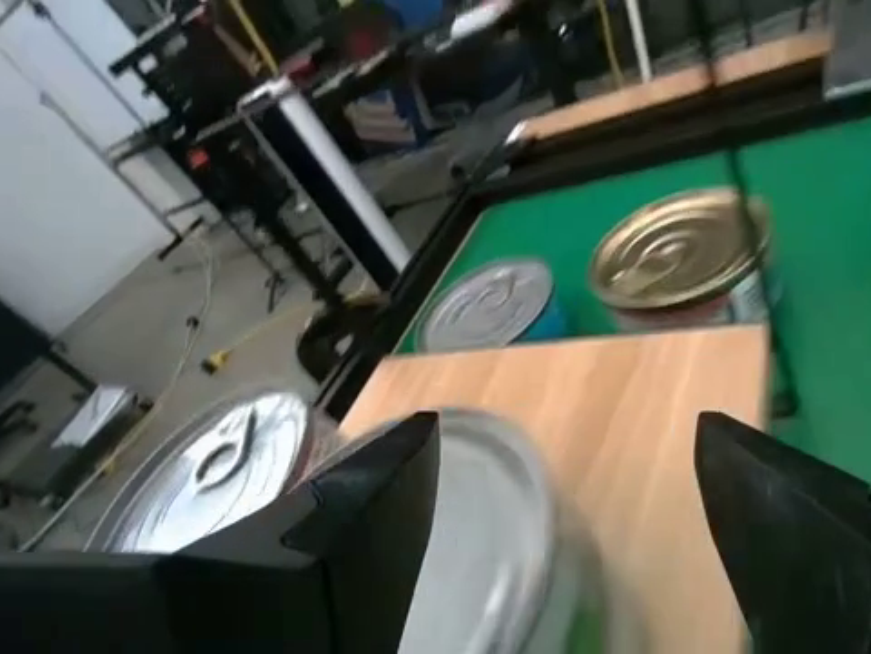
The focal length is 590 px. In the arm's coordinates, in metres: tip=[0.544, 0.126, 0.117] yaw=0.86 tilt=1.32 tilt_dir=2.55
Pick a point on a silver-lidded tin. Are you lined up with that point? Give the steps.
Silver-lidded tin: at (487, 518)
Spot straight below the gripper: (693, 626)
Error right in the picture: about -0.027 m
Error up in the picture: about 0.001 m
Picture right, in the arm's axes = (cos(yaw), sin(yaw)) = (cos(0.86), sin(0.86)) = (0.652, 0.758)
Picture up, in the arm's axes = (-sin(yaw), cos(yaw)) = (-0.758, 0.652)
Move = error right * picture right + error up * picture up = -0.027 * (0.652, 0.758) + 0.001 * (-0.758, 0.652) = (-0.018, -0.020) m
New position = tip + move = (0.544, 0.126) + (-0.018, -0.020) = (0.526, 0.106) m
Length of the move = sqrt((-0.018)^2 + (-0.020)^2) = 0.027 m
Lined up (within 0.02 m)? 0.027 >= 0.02, so no
